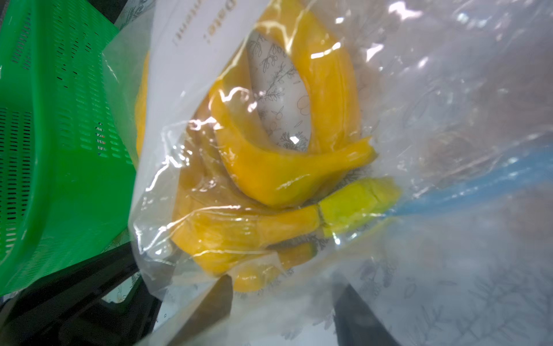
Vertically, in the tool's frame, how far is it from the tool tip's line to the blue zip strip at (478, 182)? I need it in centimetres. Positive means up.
4.1

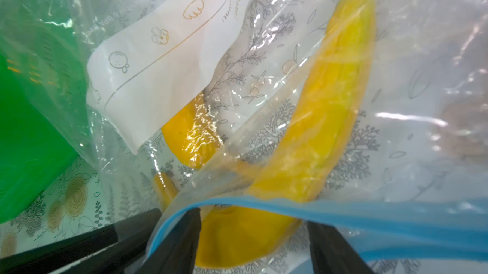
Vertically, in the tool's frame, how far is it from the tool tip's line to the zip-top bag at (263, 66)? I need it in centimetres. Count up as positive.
5.5

